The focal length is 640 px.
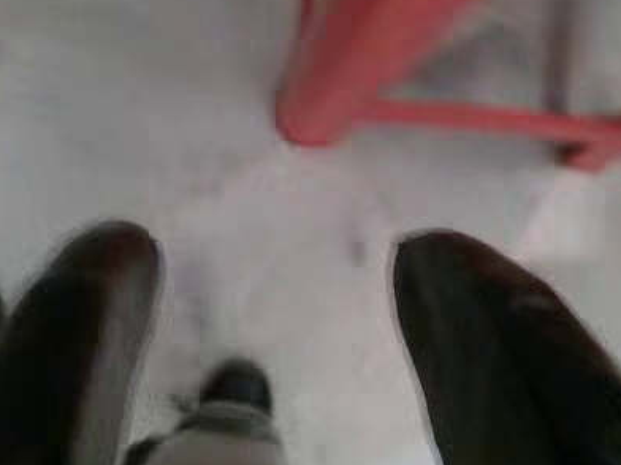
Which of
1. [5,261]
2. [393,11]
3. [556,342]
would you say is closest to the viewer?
[556,342]

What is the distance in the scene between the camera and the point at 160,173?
632 millimetres

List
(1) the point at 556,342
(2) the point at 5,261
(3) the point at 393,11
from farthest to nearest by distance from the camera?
(2) the point at 5,261, (3) the point at 393,11, (1) the point at 556,342

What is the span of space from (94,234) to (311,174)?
558 millimetres

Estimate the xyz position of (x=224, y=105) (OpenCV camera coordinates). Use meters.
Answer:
(-0.089, -0.130, 0.638)

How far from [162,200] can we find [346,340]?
0.759 ft

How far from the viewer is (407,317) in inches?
3.93

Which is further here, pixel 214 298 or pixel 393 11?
pixel 214 298

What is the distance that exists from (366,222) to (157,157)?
0.221 meters

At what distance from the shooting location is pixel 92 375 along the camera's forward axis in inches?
2.52

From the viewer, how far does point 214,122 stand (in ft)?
2.091

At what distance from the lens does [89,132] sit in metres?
0.628

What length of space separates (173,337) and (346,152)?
0.254 metres

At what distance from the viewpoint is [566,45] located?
673 mm

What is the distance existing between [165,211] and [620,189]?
1.504ft

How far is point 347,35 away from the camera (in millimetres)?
390

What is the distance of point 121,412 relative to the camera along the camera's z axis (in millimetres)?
82

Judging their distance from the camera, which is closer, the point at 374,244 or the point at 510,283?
the point at 510,283

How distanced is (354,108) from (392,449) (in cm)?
34.1

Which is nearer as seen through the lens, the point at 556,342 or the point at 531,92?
the point at 556,342

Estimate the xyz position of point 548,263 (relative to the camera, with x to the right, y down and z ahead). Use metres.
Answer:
(0.236, 0.030, 0.663)

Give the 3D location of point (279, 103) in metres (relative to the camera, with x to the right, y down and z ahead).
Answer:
(-0.031, -0.125, 0.613)

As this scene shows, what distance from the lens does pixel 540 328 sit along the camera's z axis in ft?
0.230
